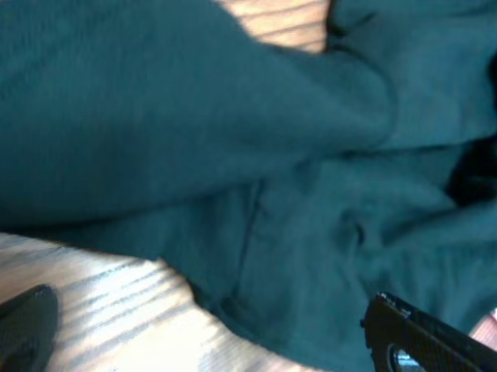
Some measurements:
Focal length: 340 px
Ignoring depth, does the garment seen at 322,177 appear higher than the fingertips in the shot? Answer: Yes.
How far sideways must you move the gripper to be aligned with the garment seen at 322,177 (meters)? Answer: Right by 0.051 m.
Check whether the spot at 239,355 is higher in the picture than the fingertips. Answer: No.
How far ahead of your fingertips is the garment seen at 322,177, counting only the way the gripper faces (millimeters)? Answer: 73 mm.
